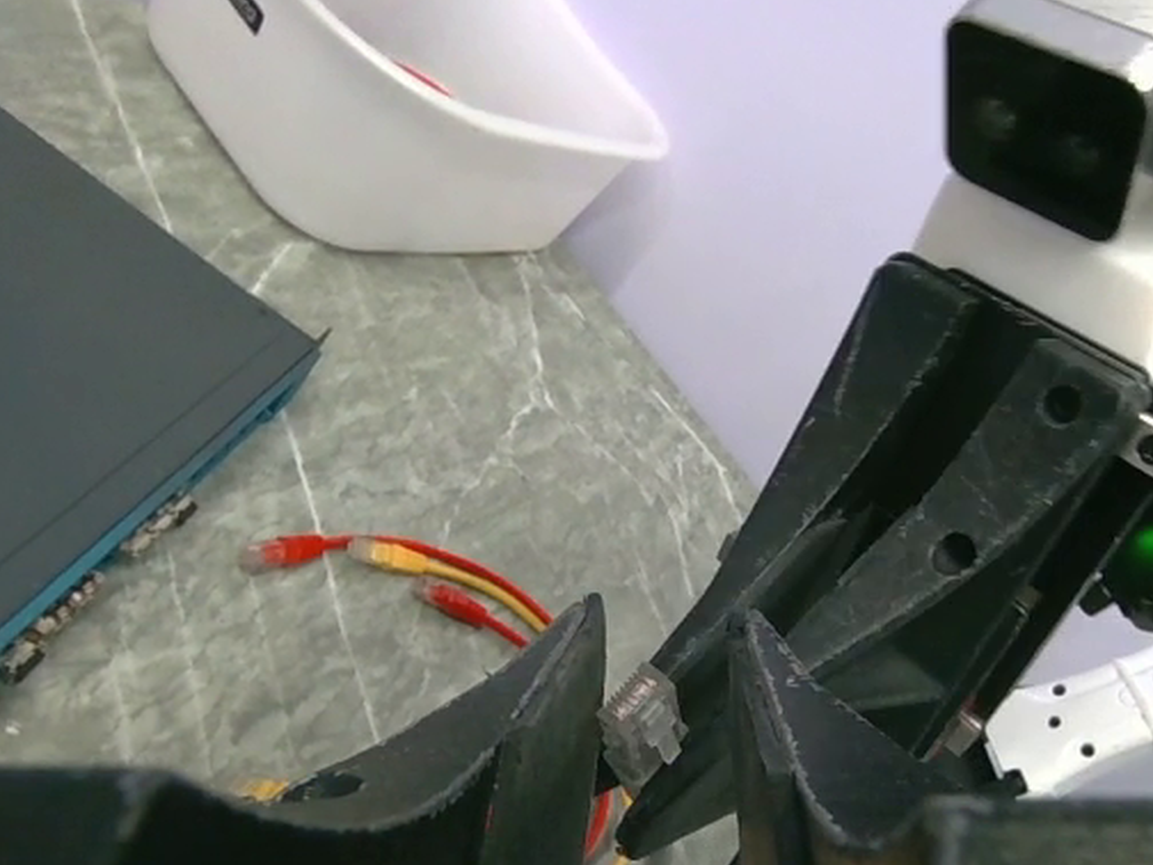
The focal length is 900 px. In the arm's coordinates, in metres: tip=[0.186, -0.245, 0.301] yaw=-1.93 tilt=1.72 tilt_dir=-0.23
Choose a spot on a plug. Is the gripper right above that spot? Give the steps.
Plug: at (641, 721)
Spot straight below the gripper: below the picture
Error right in the picture ≈ 0.005 m
Error up in the picture ≈ -0.010 m, after correcting for the viewing angle (in raw pixels, the point is above the landing spot)
Picture right, in the arm's axes = (cos(yaw), sin(yaw)) = (cos(-1.93), sin(-1.93)) = (-0.352, -0.936)
Picture up, in the arm's axes = (-sin(yaw), cos(yaw)) = (0.936, -0.352)
Move = error right × picture right + error up × picture up = 0.005 × (-0.352, -0.936) + (-0.010) × (0.936, -0.352) = (-0.011, -0.001) m
Goal = tip + move = (0.186, -0.245) + (-0.011, -0.001) = (0.175, -0.246) m
Length of the move = √((-0.011)² + (-0.001)²) = 0.011 m
Lined up (within 0.02 m)? 0.011 < 0.02, so yes
